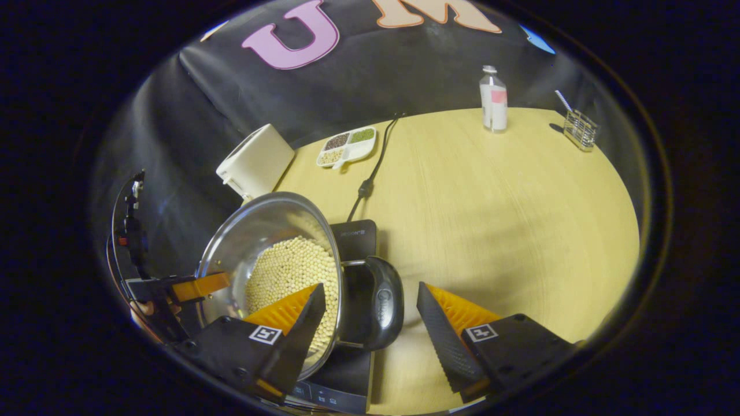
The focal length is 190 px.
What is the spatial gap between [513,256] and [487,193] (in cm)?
12.6

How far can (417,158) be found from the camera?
37.1 centimetres

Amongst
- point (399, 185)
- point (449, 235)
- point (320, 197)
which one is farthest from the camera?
point (320, 197)

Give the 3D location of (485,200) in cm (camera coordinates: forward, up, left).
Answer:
(25.7, 2.3, -18.4)

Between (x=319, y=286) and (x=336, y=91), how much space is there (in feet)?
1.927

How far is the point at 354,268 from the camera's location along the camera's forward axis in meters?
0.199

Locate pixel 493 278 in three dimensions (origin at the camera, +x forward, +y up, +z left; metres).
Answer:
(0.187, -0.097, -0.157)

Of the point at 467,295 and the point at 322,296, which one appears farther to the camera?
the point at 467,295

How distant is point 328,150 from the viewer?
486mm

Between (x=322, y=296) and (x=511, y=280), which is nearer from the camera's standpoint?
(x=322, y=296)

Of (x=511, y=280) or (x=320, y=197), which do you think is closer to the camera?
(x=511, y=280)

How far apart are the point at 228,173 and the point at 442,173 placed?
491 mm

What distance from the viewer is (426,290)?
12.9 cm

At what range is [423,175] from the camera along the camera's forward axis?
1.105 ft

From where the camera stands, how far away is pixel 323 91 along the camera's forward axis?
0.449m

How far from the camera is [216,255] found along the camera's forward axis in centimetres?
23.5

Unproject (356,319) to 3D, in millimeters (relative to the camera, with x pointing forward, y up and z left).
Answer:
(160, -123, 14)

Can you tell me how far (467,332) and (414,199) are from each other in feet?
0.871

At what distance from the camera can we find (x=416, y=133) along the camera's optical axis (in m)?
0.432

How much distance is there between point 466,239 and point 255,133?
0.641m

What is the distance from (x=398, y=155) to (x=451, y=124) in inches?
7.58

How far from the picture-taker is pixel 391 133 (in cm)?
46.9

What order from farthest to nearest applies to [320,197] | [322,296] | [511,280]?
[320,197] → [511,280] → [322,296]
